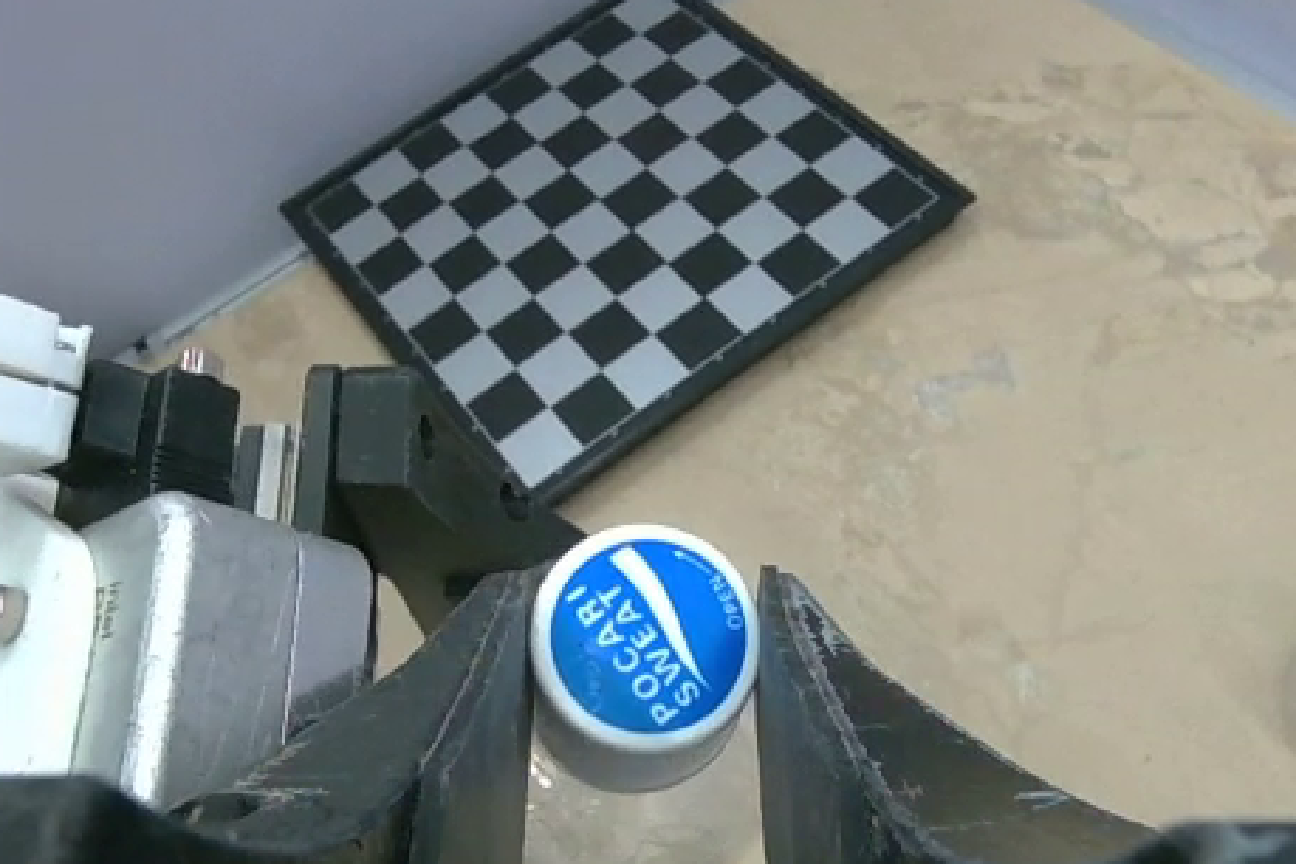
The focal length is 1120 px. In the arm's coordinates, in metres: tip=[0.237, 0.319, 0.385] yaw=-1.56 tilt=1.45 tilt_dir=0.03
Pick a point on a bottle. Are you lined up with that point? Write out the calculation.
Bottle: pixel (645, 645)
Spot straight below the gripper: (647, 599)
Offset right in the image ≈ 0.002 m
Offset up in the image ≈ -0.011 m
Image right, in the arm's axes = (cos(yaw), sin(yaw)) = (cos(-1.56), sin(-1.56)) = (0.011, -1.000)
Image up, in the arm's axes = (-sin(yaw), cos(yaw)) = (1.000, 0.011)
Move = offset right × image right + offset up × image up = 0.002 × (0.011, -1.000) + (-0.011) × (1.000, 0.011) = (-0.011, -0.002) m
Target = tip + move = (0.237, 0.319) + (-0.011, -0.002) = (0.226, 0.317) m
Distance to move = √((-0.011)² + (-0.002)²) = 0.011 m
Lined up (within 0.02 m)? 0.011 < 0.02, so yes
